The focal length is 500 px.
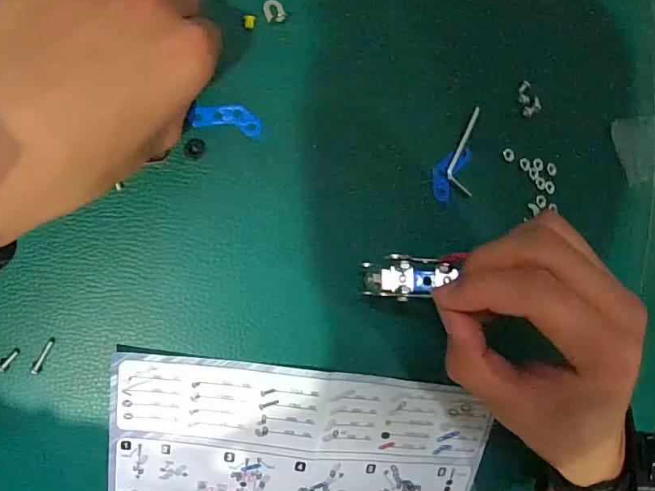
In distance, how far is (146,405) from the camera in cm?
24.3

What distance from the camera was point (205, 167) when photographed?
245mm

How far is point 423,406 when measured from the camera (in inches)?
10.98

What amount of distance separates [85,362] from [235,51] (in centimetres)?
18.6

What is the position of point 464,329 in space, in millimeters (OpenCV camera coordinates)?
(61, 33, 210)

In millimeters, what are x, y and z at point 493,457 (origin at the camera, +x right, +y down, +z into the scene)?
(117, 128, 295)

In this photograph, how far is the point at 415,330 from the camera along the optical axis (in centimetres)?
27.2

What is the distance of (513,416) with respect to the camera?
202 millimetres

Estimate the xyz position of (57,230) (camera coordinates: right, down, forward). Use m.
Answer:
(-0.135, -0.012, 0.228)

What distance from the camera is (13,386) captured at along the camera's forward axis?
0.748 ft

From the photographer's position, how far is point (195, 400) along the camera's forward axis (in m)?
0.249

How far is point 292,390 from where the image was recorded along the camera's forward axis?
25.8cm

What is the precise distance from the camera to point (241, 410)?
25.4cm
